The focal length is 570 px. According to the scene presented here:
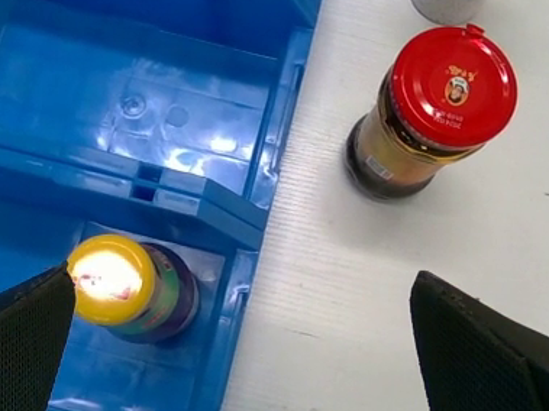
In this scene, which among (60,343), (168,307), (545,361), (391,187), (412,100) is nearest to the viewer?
(545,361)

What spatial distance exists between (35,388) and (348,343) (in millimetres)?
293

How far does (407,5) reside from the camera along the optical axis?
451 millimetres

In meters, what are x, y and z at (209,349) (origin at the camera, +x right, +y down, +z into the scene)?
(-0.039, 0.087, 0.340)

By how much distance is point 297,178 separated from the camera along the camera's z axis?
16.34 inches

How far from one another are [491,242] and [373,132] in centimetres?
14.3

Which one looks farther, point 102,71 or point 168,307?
point 102,71

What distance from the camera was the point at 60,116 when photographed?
40.8cm

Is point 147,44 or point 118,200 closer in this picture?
point 118,200

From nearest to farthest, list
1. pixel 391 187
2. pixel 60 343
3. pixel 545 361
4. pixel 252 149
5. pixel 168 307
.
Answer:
1. pixel 545 361
2. pixel 60 343
3. pixel 168 307
4. pixel 391 187
5. pixel 252 149

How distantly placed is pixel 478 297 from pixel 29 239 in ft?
1.049

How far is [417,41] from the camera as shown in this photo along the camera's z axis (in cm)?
29.4

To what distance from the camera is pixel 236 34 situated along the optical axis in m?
0.409

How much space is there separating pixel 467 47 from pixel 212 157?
190 millimetres

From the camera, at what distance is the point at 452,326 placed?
0.119 meters

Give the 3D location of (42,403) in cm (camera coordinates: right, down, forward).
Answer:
(-5.4, 4.6, 12.9)

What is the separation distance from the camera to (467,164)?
42.7cm

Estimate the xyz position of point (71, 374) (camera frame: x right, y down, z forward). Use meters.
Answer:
(-0.136, 0.113, 0.373)

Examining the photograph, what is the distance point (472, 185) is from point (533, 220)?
5.2 cm

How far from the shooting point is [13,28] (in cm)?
41.9

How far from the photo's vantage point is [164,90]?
0.419 meters

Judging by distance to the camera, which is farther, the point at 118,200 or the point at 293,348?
the point at 293,348

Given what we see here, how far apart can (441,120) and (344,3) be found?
0.658 ft
